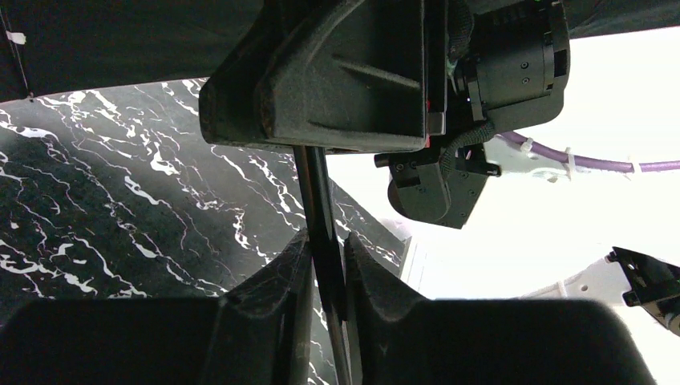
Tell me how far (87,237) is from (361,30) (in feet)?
1.296

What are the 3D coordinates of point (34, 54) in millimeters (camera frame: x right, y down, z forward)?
(-253, -120, 290)

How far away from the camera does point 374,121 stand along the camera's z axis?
0.118 m

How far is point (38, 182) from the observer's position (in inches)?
14.73

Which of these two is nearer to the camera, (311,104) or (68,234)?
(311,104)

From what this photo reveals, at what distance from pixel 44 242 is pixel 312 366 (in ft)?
1.104

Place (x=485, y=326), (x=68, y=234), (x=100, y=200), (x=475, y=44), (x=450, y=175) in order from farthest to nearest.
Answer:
(x=100, y=200) > (x=68, y=234) > (x=450, y=175) > (x=475, y=44) > (x=485, y=326)

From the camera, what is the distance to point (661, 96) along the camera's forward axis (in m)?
0.441

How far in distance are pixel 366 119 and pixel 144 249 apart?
1.253 ft

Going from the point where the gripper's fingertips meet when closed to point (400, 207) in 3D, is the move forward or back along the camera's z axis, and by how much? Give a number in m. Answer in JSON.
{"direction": "forward", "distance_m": 0.114}

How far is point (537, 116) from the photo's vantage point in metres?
0.215

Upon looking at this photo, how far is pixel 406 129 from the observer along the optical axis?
0.428ft

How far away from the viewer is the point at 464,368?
0.030 metres

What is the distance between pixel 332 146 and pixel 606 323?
0.075m

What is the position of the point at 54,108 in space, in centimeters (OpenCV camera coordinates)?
(-35.0, -10.9, 42.9)

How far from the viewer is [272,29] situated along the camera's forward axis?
9.3 centimetres

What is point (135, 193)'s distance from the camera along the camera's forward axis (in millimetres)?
434

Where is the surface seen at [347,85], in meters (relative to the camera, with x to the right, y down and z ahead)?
(0.004, -0.034, 0.106)

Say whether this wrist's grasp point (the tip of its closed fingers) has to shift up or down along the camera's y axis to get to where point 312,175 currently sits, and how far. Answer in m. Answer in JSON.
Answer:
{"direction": "up", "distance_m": 0.024}

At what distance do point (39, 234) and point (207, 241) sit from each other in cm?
17.3

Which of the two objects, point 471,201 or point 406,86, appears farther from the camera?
point 471,201

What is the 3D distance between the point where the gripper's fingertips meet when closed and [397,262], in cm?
55.1

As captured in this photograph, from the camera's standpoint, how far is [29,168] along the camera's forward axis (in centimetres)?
37.7

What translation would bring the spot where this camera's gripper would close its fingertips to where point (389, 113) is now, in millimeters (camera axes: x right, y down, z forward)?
(22, -47, -24)

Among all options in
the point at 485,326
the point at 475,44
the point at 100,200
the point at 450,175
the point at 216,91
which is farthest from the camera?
the point at 100,200

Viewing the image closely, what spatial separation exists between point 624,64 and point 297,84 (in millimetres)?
535

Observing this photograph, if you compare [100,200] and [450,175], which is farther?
[100,200]
